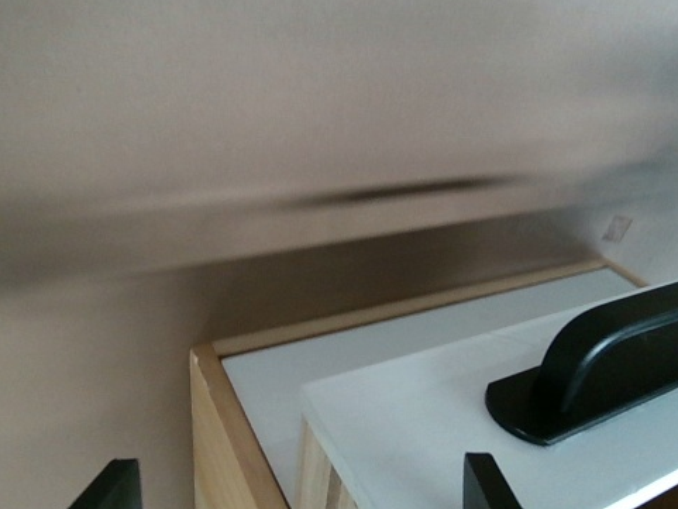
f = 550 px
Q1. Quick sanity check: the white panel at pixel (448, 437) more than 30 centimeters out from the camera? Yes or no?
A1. No.

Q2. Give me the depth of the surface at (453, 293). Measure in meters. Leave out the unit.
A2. 0.386

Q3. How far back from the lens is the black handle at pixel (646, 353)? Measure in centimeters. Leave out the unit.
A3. 22.1

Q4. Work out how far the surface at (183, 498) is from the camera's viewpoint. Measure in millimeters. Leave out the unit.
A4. 365

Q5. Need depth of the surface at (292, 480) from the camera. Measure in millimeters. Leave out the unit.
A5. 238

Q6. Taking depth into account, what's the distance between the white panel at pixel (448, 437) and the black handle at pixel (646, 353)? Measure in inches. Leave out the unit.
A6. 3.8

